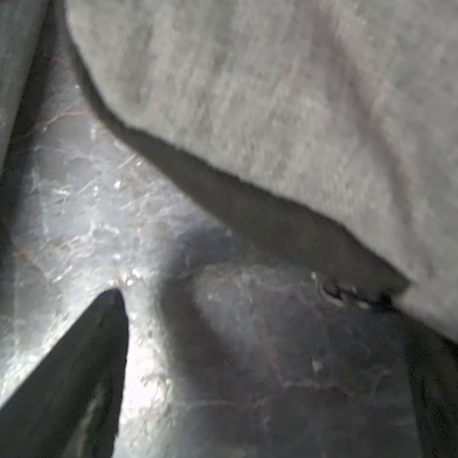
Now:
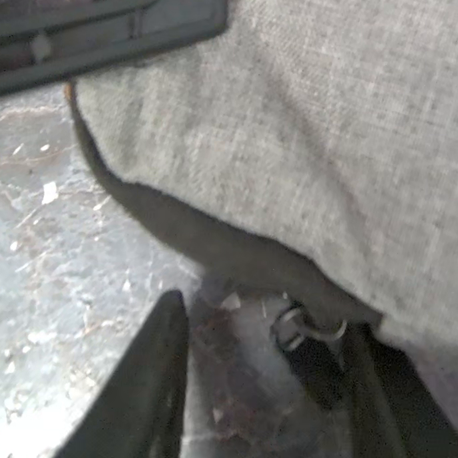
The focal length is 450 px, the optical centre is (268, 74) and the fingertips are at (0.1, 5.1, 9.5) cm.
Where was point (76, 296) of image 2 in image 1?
[179, 239]
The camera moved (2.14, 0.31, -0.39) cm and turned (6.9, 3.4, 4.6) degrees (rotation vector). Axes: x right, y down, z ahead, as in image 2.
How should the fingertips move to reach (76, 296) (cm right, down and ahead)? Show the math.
In image 1: (179, 239)
Lens distortion: small
With the camera's turn undone = (179, 239) rotated by (-6.9, -3.4, -4.6) degrees = (162, 315)
Parallax in x = 162 - 76 = 86 px
Pixels from centre = 162 - 268 = -106 px
Depth = (focal length × move right - pixels from centre × move ahead) / parallax = (450 × 2.14 - (-106) × (-0.39)) / 86 = (963 - 41.34) / 86 = 921.66 / 86 = 10.7 cm
Right of the camera ≈ -4.6 cm
Down from the camera ≈ 5.0 cm
Offset = (right, down, depth) - fingertips = (-4.6, 5.0, 10.7) - (0.1, 5.1, 9.5) = (-4.7, -0.1, 1.2) cm
Would the fingertips close on that exact spot? maybe
